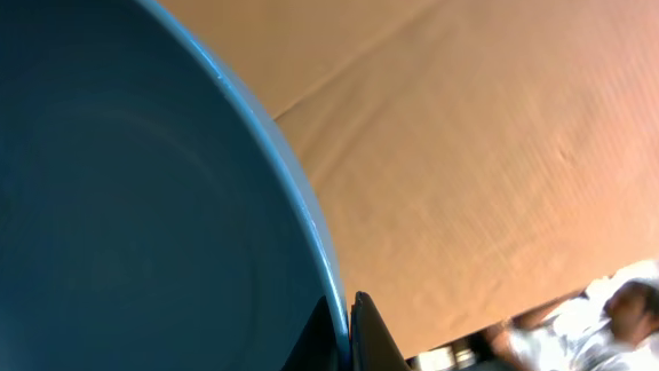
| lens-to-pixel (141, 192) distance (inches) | 5.4 |
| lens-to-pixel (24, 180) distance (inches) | 5.8 |
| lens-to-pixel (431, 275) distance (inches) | 18.8 |
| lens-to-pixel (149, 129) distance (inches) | 5.1 |
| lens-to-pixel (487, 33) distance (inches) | 13.2 |
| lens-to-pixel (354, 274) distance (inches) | 19.2 |
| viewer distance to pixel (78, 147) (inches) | 5.5 |
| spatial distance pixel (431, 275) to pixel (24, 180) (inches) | 17.0 |
